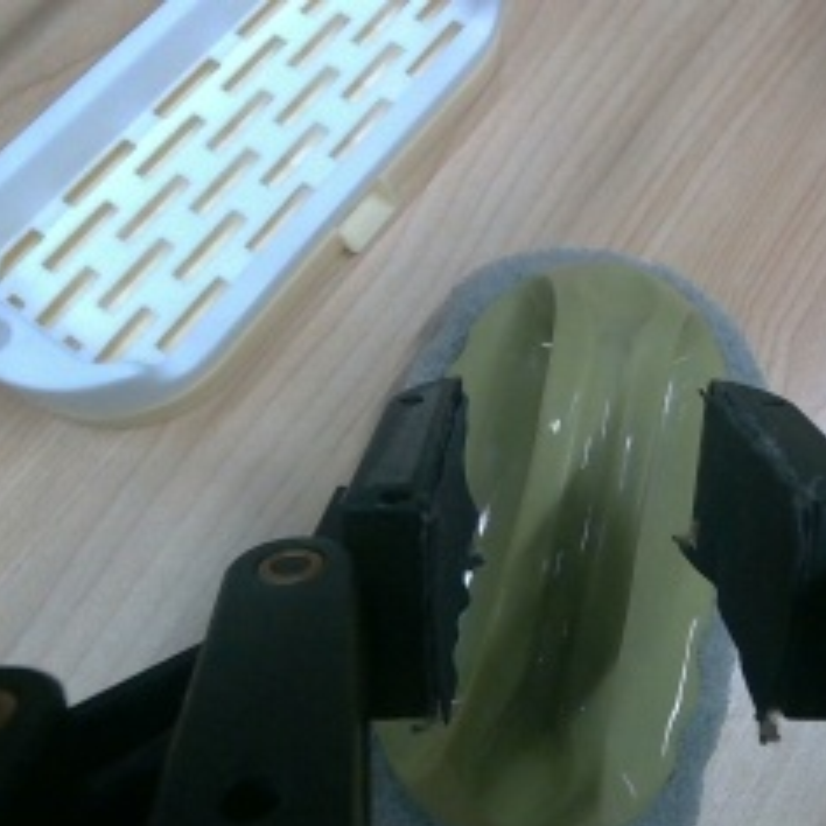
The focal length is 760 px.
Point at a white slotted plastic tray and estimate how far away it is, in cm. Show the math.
Pixel: (134, 225)
Edges: (114, 53), (306, 262)
Apparent size = sqrt((306 - 114)^2 + (262 - 53)^2) = 284 px
Actual size ≈ 6.9 cm
Distance = focal length * actual size / apparent size = 760 * 6.9 / 284 = 18.5 cm
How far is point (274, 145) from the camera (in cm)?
19.1
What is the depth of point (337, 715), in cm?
5.6
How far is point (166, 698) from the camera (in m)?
0.067
